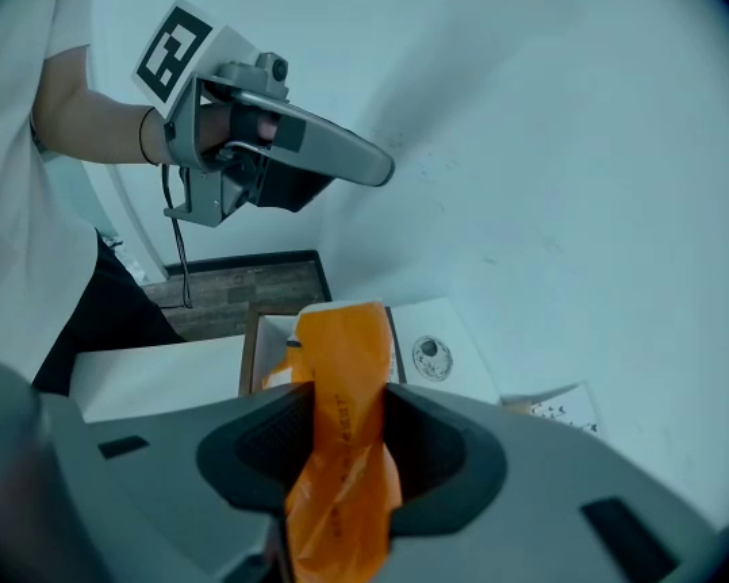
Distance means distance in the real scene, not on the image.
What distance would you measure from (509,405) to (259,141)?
420 mm

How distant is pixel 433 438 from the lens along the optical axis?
64 millimetres

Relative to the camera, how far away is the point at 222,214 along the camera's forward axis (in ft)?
0.46

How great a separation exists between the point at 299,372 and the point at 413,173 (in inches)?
16.43

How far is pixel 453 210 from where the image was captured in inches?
12.37

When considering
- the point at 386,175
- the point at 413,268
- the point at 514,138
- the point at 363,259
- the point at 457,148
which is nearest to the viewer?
the point at 386,175

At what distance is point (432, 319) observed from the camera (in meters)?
0.32

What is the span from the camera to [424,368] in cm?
27.6

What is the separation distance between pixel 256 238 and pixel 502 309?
1.12 metres

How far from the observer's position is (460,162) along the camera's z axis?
0.28m

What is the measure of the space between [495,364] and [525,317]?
9.2 centimetres

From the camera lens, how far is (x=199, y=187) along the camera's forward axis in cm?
12.2

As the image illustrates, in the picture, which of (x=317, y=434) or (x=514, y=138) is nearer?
(x=317, y=434)

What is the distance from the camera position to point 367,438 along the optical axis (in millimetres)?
88

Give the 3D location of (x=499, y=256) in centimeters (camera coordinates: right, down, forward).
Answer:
(19.0, -4.8, 25.7)

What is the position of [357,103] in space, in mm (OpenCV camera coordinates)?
(-16, -584, 497)

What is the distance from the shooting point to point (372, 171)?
0.386ft

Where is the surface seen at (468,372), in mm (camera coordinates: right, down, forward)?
(160, 125, 286)

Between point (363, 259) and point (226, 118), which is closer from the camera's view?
point (226, 118)

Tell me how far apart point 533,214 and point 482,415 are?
0.851ft

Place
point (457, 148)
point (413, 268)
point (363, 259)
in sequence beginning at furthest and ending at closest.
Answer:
point (363, 259)
point (413, 268)
point (457, 148)

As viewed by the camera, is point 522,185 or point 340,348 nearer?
point 340,348

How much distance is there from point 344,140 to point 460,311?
1.042ft
